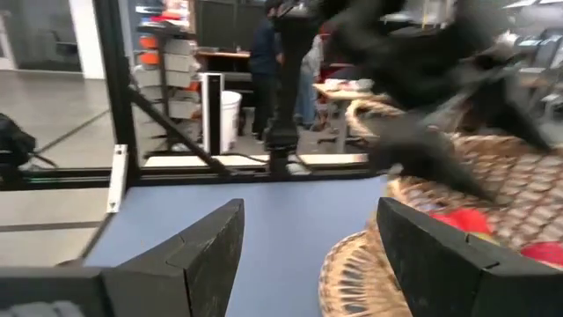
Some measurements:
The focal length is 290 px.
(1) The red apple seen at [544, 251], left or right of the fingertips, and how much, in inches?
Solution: right by 13.4
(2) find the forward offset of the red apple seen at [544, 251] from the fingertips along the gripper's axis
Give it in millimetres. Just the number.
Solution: 218
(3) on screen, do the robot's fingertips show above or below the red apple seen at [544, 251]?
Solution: above
